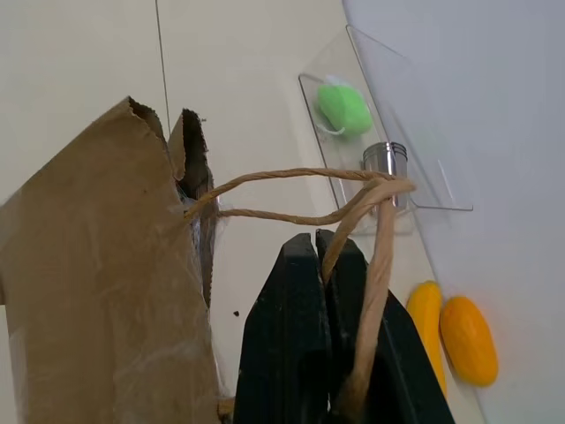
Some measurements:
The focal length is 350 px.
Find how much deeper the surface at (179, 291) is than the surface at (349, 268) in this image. Approximately 3.4 cm
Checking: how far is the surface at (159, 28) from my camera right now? Approximately 34.6 cm
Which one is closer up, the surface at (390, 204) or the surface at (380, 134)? The surface at (390, 204)
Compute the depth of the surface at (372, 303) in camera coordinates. Approximately 6.3 cm
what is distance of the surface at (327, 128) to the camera Approximately 44.1 cm
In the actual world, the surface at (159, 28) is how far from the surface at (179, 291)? Approximately 33.0 cm
